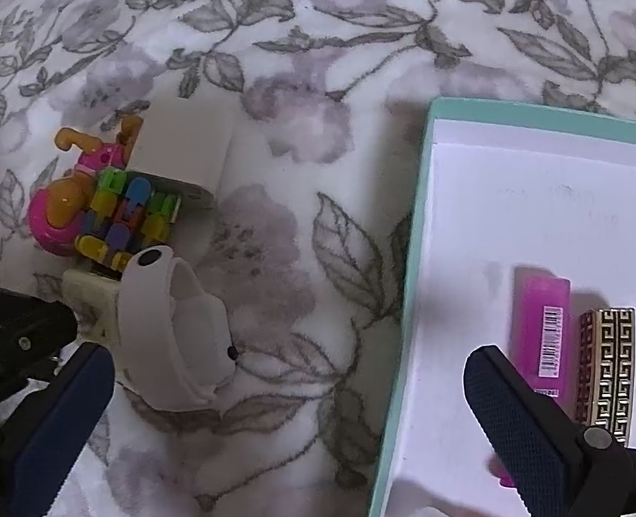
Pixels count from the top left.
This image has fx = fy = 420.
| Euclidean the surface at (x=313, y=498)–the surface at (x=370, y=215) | 0.12 m |
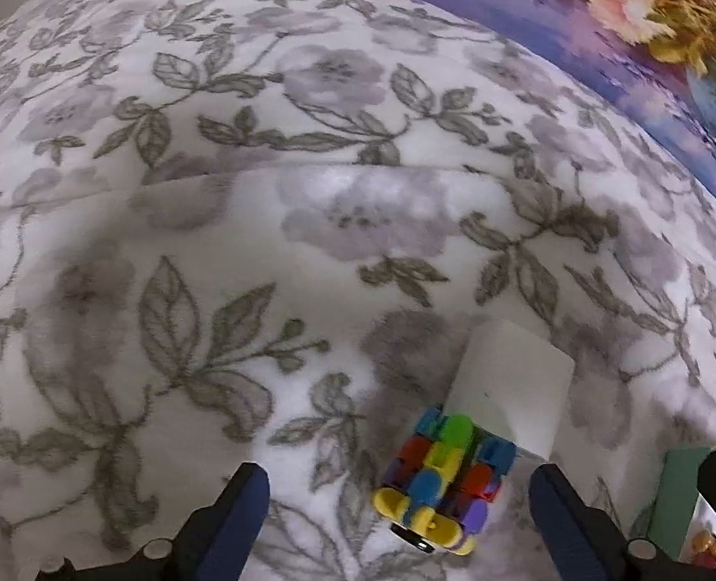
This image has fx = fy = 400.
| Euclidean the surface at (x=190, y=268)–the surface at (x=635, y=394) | 0.22 m |
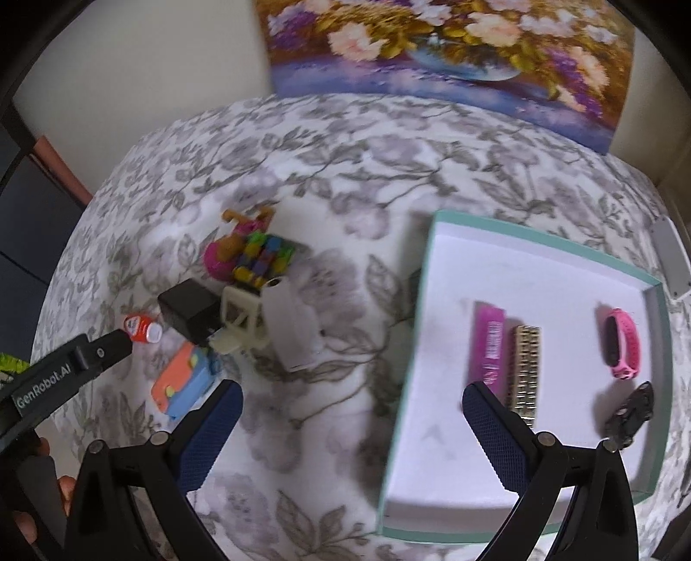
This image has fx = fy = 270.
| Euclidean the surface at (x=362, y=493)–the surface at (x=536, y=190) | 0.33 m |
